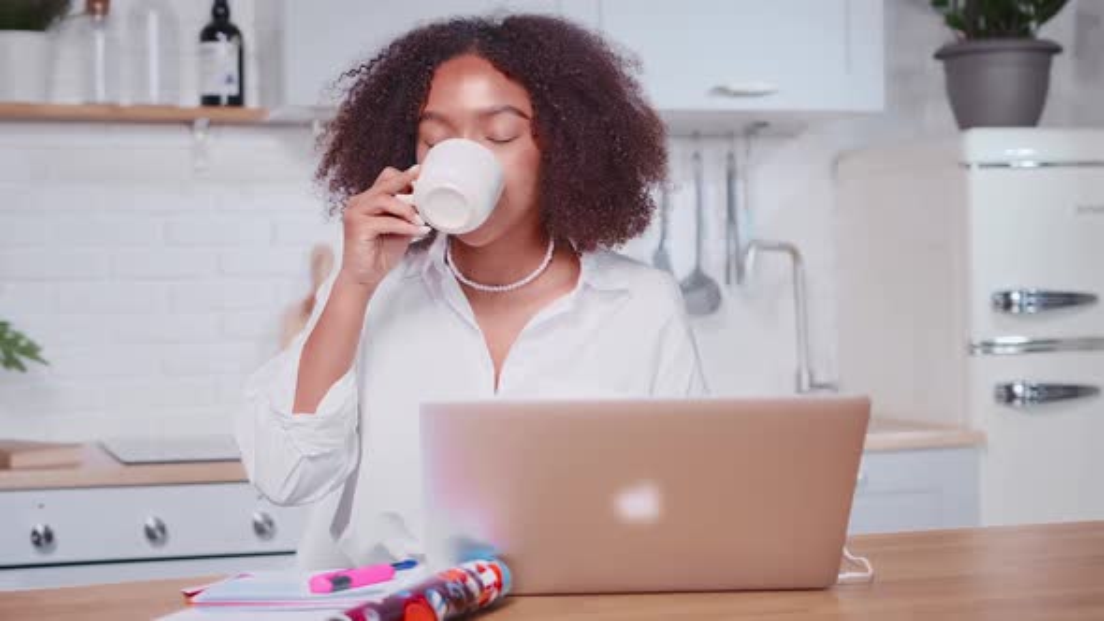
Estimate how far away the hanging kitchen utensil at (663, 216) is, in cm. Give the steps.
Edges: (662, 183), (664, 271)
Real size across the view ≈ 21.4 cm
Apparent size = √((664 - 662)² + (271 - 183)²) = 88 px
Focal length ≈ 1580 px
Depth = focal length · real size / apparent size = 1580 · 21.4 / 88 = 384.2 cm
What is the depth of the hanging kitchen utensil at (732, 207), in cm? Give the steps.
Edges: (727, 152), (735, 285)
Real size across the view ≈ 32.9 cm
Apparent size = √((735 - 727)² + (285 - 152)²) = 133 px
Depth = focal length · real size / apparent size = 1580 · 32.9 / 133 = 390.8 cm
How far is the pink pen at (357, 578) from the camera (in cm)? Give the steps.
Edges: (308, 585), (395, 572)
Real size across the view ≈ 8.2 cm
Apparent size = √((395 - 308)² + (585 - 572)²) = 88 px
Depth = focal length · real size / apparent size = 1580 · 8.2 / 88 = 147.2 cm
